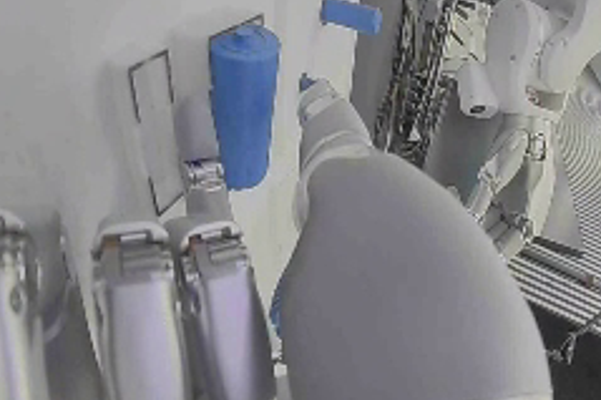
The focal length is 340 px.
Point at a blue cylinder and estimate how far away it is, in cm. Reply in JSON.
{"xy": [242, 61], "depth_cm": 13.3}
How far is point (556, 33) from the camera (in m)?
0.28
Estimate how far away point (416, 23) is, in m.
0.59
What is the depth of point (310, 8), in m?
0.23
